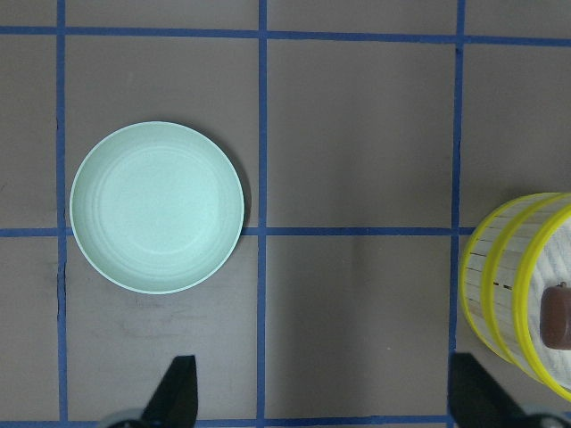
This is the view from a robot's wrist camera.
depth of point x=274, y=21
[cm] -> It's about 51 centimetres away.
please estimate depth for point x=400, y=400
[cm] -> That's 53 centimetres.
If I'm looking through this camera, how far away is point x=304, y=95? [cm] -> Close to 51 centimetres.
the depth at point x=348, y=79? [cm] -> 51 centimetres.
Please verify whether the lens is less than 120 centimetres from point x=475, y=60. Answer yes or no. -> Yes
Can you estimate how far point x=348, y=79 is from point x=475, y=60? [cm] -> roughly 16 centimetres
